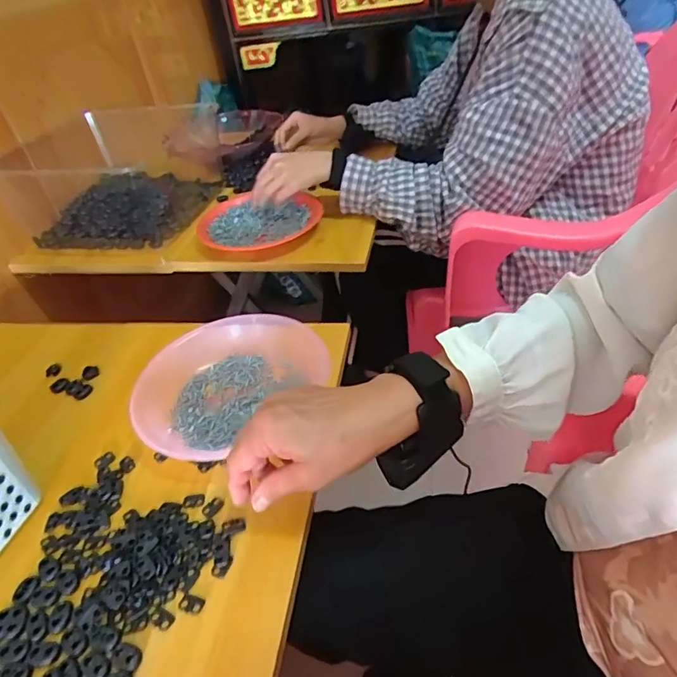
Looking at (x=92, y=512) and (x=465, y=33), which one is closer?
(x=92, y=512)

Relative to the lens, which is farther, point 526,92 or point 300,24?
point 300,24

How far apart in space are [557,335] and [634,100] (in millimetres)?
556

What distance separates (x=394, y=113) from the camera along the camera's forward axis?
948 millimetres

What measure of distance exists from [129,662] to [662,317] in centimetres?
40.1

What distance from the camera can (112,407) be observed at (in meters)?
0.513

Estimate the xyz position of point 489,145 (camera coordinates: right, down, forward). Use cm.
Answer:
(21.1, -26.9, 68.4)

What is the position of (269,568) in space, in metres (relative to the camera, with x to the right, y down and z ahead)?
(-0.052, 0.173, 0.368)

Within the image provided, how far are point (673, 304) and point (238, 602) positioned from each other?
0.343 meters

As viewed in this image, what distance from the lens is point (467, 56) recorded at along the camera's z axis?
881 mm

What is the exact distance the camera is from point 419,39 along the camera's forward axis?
4.091 ft

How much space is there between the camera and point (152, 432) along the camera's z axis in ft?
1.483

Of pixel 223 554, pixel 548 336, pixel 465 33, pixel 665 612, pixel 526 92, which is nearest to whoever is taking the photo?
pixel 665 612

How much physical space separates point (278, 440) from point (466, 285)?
558 millimetres

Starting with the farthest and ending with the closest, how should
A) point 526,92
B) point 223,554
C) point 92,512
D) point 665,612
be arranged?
1. point 526,92
2. point 92,512
3. point 223,554
4. point 665,612

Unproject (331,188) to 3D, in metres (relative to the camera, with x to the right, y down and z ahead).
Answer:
(-0.011, -0.241, 0.785)

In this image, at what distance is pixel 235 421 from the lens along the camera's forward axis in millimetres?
466

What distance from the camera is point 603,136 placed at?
2.324ft

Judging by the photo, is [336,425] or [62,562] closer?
[336,425]

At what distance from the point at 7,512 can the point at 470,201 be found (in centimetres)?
66.5

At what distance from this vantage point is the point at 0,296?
765 millimetres

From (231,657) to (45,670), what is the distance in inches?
4.95

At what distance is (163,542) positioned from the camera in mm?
388
